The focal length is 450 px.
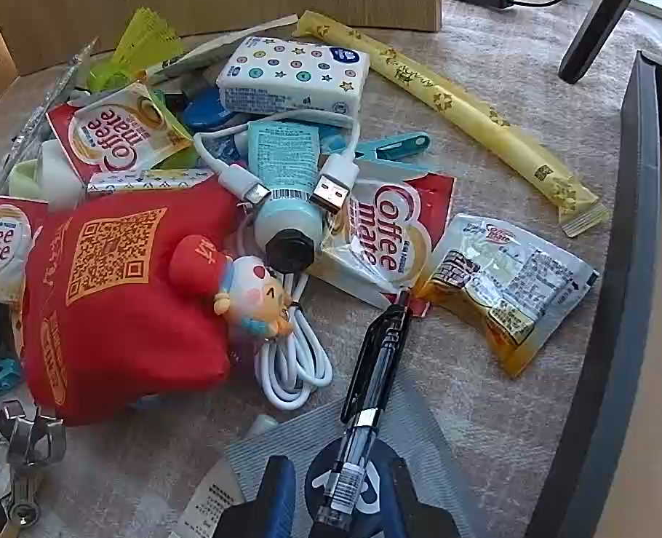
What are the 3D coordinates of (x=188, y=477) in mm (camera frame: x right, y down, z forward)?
(-58, 82, 160)

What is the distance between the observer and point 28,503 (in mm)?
158

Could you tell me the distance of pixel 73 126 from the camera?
20.0 cm

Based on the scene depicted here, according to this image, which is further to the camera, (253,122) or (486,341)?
(253,122)

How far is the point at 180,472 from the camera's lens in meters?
0.16

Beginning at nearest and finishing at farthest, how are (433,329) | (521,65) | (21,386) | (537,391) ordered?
(537,391) → (433,329) → (21,386) → (521,65)

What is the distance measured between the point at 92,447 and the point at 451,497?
0.525ft

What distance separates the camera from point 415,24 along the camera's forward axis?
0.28 metres

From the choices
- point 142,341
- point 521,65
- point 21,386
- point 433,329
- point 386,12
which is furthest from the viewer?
point 386,12

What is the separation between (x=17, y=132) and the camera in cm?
37.4

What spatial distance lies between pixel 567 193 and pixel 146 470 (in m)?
0.22

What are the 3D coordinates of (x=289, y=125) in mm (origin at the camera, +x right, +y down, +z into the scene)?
(-22, -77, 229)

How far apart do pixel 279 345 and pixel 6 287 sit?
151 mm

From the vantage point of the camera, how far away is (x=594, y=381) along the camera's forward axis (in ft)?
0.40

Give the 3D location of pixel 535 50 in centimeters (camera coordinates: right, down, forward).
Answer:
(13.3, -15.3, 25.5)

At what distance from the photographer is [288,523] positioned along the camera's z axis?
90mm

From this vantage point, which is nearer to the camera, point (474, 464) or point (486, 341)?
point (474, 464)

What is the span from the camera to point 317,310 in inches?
7.36

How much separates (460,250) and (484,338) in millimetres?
36

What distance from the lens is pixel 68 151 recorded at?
20.1cm

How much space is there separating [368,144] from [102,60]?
360 millimetres

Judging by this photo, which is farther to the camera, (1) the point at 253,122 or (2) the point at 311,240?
(1) the point at 253,122

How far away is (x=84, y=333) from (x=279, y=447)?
81 mm
